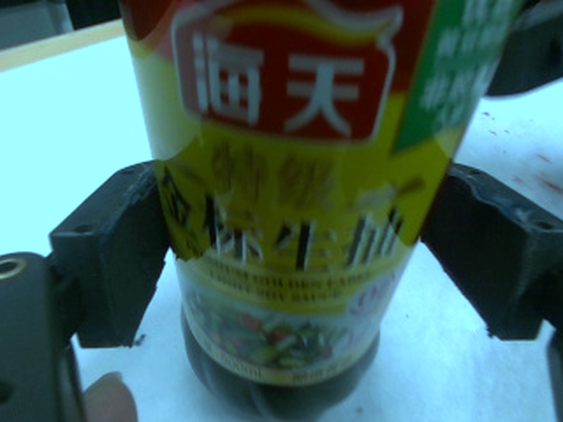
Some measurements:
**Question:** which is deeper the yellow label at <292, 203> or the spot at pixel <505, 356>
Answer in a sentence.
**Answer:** Given the yellow label at <292, 203> and the spot at pixel <505, 356>, the farther one from the lens is the spot at pixel <505, 356>.

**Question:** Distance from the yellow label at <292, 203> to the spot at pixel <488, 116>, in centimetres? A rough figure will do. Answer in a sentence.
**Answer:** The distance separating the spot at pixel <488, 116> and the yellow label at <292, 203> is roughly 29 centimetres.

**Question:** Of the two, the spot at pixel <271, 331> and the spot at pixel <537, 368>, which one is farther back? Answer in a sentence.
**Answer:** When the spot at pixel <271, 331> and the spot at pixel <537, 368> are compared by camera distance, the farther is the spot at pixel <537, 368>.

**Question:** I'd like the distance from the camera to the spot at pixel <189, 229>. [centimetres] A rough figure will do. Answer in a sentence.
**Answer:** The z-distance from the camera to the spot at pixel <189, 229> is 7 centimetres.

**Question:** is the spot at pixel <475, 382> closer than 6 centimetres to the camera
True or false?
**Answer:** false

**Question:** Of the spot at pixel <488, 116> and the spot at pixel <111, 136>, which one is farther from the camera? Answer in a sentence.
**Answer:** Between the spot at pixel <111, 136> and the spot at pixel <488, 116>, the one lying at greater depth is the spot at pixel <488, 116>.

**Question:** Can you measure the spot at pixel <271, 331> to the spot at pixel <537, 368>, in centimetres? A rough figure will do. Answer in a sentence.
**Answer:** The vector from the spot at pixel <271, 331> to the spot at pixel <537, 368> has a length of 13 centimetres.

